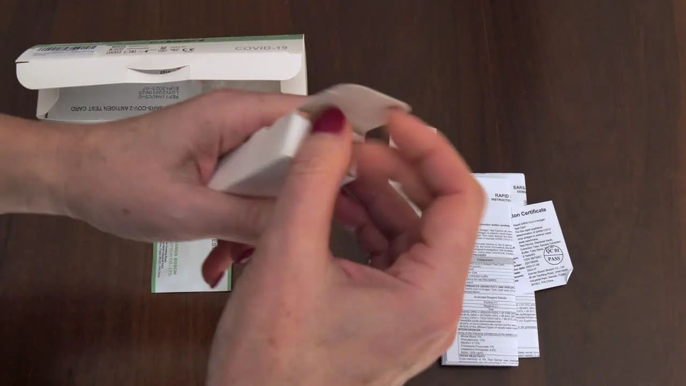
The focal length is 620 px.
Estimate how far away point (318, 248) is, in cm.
25.9
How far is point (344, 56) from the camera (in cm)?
46.0
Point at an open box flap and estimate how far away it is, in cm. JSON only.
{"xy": [161, 61], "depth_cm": 40.9}
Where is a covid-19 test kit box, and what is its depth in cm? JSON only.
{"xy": [158, 88], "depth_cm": 43.2}
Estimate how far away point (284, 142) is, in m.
0.280
